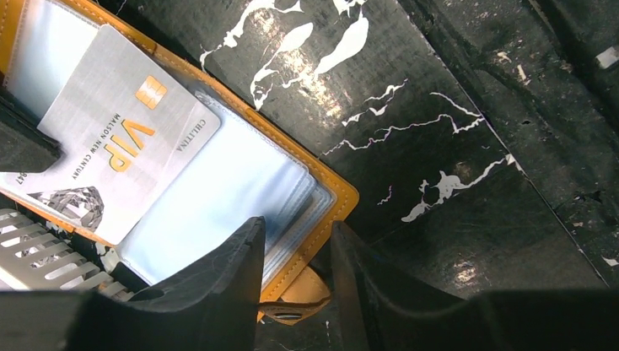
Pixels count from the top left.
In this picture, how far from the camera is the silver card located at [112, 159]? approximately 5.9 inches
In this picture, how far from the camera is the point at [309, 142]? approximately 5.8 inches
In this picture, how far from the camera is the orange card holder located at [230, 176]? approximately 5.7 inches
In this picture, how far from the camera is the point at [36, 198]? approximately 6.2 inches
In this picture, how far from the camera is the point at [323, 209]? approximately 5.7 inches
